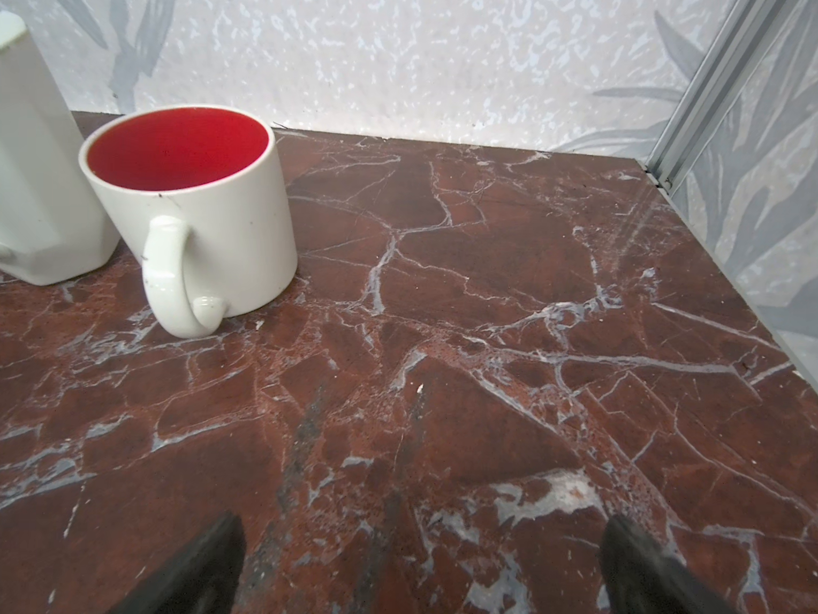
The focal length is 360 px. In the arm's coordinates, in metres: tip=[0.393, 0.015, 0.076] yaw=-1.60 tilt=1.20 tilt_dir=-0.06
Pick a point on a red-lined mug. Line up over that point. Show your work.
Red-lined mug: pixel (205, 222)
Where the gripper would land: (399, 580)
Error right in the picture ≈ -0.094 m
Error up in the picture ≈ 0.117 m
Picture right, in the arm's axes = (cos(yaw), sin(yaw)) = (cos(-1.60), sin(-1.60)) = (-0.029, -1.000)
Picture up, in the arm's axes = (-sin(yaw), cos(yaw)) = (1.000, -0.029)
Move = error right × picture right + error up × picture up = -0.094 × (-0.029, -1.000) + 0.117 × (1.000, -0.029) = (0.120, 0.091) m
New position = tip + move = (0.393, 0.015) + (0.120, 0.091) = (0.513, 0.106) m
Length of the move = √(0.120² + 0.091²) = 0.151 m
Lined up before the move (within 0.02 m)? 0.151 ≥ 0.02, so no
